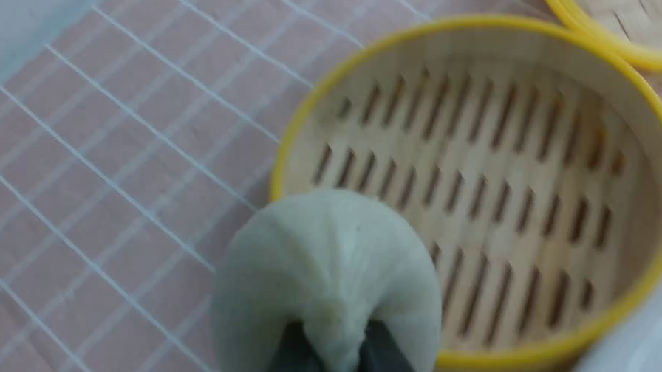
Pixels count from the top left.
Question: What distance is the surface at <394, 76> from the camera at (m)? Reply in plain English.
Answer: Maybe 0.413 metres.

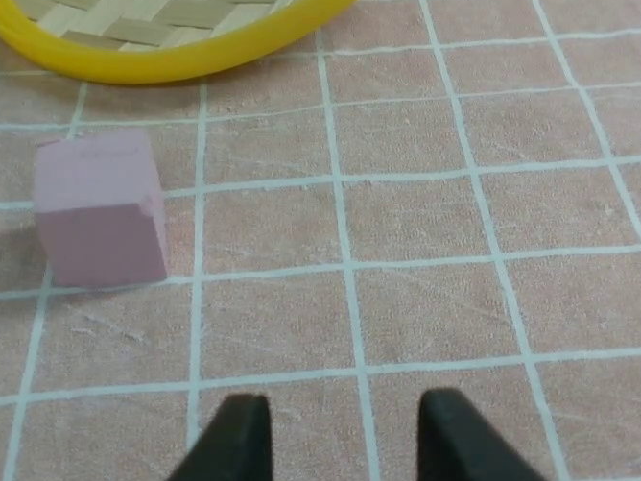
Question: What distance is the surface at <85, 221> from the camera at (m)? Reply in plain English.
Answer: Maybe 0.251 metres.

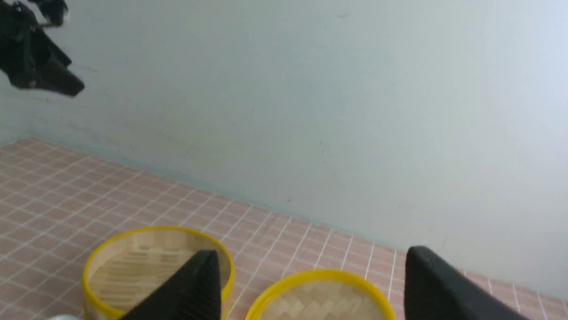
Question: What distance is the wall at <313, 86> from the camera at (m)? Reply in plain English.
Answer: Maybe 0.823 metres.

